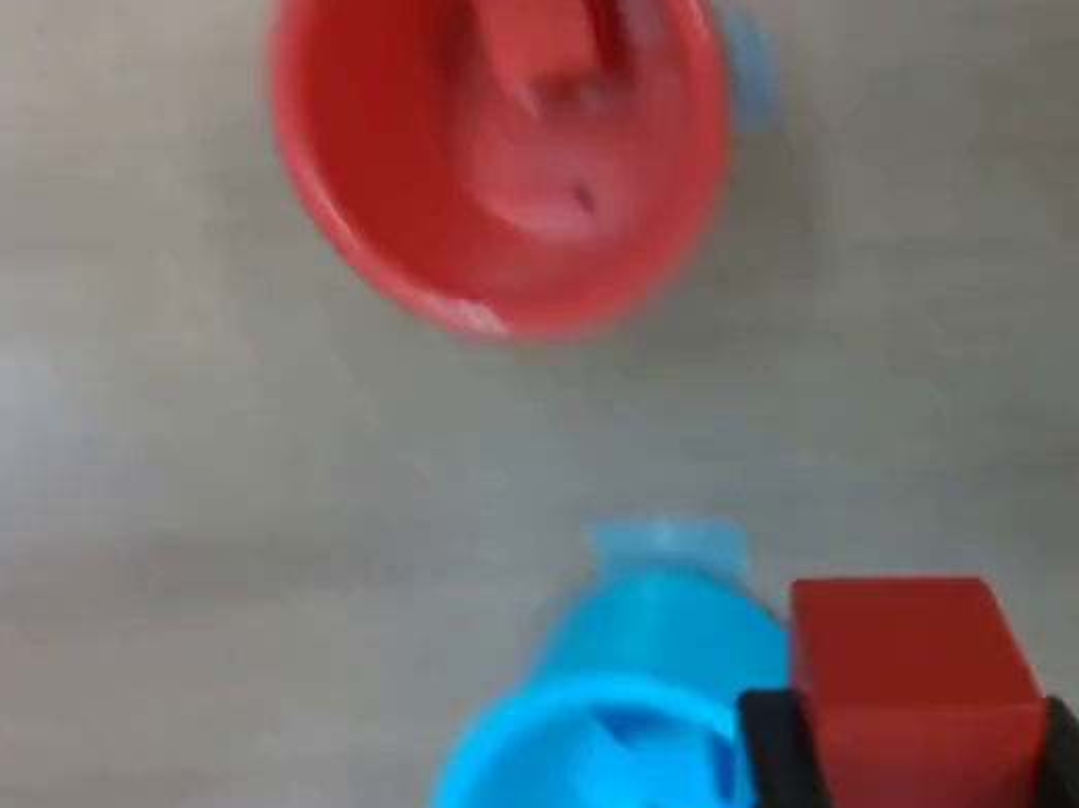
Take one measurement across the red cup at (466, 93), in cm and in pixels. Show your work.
Actual size ≈ 9.2 cm
Opposite edges: (271, 93), (726, 93)
Size in the image = 726 - 271 = 455 px
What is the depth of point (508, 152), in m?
0.33
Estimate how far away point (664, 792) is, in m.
0.38
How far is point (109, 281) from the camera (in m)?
0.37
